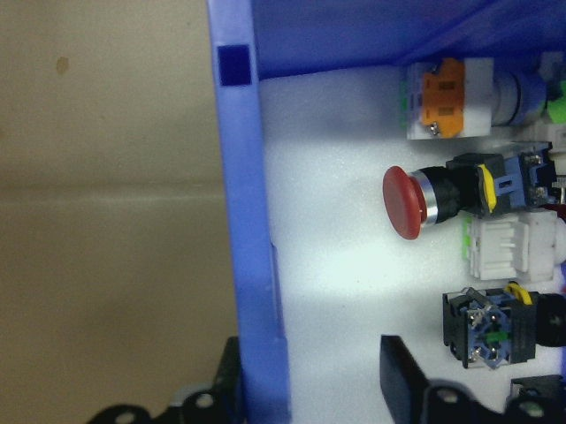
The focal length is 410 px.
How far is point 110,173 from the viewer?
25.3 cm

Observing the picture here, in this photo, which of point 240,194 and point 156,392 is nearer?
point 240,194

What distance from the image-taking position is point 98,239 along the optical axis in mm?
259

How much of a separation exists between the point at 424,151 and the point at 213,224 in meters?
0.134

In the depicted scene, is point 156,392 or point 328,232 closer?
point 328,232

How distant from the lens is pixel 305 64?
7.78 inches

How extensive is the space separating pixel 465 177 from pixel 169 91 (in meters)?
0.174

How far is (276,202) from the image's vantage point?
0.757 feet

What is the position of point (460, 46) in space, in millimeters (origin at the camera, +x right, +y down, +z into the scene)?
(76, -73, 179)

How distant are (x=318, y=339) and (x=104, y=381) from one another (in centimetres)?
15.0

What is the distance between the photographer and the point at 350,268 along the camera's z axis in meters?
0.239

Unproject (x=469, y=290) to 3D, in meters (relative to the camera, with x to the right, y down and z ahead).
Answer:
(0.104, 0.045, 0.232)

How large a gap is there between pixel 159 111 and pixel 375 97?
12.8cm

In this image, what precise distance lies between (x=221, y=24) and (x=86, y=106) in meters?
0.187

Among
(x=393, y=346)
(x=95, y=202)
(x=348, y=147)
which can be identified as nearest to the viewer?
(x=393, y=346)

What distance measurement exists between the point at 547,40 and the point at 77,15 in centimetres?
24.8

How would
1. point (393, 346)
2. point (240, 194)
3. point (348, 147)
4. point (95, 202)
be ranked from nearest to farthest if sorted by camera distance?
point (240, 194), point (393, 346), point (348, 147), point (95, 202)

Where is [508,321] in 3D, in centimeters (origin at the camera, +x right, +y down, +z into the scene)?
(11.6, 5.8, 21.2)

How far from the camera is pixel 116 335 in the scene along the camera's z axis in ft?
0.885

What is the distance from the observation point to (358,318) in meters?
0.244

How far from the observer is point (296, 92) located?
222 mm

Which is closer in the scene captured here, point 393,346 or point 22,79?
point 393,346

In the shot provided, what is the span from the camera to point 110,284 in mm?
264
